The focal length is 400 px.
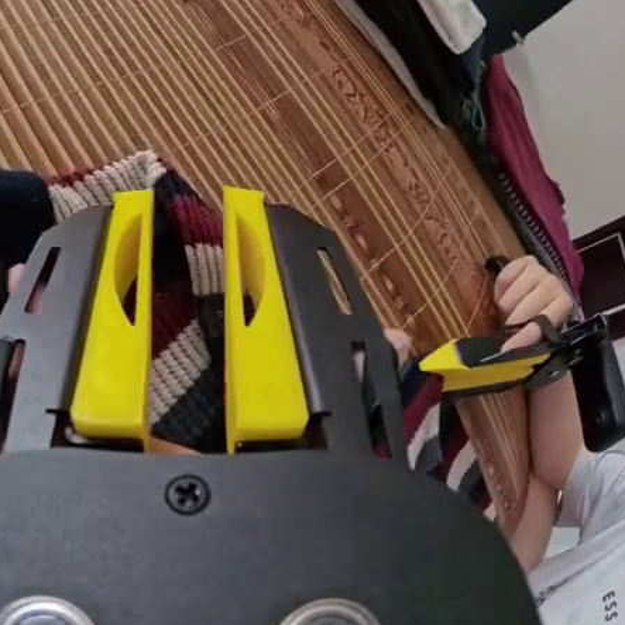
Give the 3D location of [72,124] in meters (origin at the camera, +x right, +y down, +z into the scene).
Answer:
(-0.162, -0.125, 0.215)

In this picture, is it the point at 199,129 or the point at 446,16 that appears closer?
the point at 199,129

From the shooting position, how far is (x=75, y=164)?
0.21 m

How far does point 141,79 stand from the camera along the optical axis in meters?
0.26

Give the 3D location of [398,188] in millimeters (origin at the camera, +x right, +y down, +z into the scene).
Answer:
(106, -139, 459)

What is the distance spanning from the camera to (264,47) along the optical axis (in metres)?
0.36

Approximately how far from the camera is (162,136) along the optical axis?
0.889ft

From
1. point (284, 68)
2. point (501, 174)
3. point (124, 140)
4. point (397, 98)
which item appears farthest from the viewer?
point (501, 174)

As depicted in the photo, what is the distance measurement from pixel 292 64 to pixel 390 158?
0.530ft

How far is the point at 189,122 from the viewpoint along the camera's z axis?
11.48 inches

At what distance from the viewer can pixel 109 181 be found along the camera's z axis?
220 mm

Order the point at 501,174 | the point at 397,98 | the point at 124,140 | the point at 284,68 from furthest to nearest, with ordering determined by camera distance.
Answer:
the point at 501,174
the point at 397,98
the point at 284,68
the point at 124,140

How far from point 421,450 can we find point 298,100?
0.40 meters

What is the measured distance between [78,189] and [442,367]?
0.37m

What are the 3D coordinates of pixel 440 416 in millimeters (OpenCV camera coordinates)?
(154, 126, 477)

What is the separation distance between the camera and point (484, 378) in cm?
44.2

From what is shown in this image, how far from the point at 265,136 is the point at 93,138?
17.6 centimetres

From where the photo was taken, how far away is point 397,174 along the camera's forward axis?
0.46m

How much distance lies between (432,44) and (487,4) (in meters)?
2.33

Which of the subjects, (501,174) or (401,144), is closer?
(401,144)

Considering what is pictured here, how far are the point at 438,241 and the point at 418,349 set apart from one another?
133 millimetres

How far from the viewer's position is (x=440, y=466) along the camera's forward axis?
17.74 inches

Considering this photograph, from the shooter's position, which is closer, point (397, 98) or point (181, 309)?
point (181, 309)
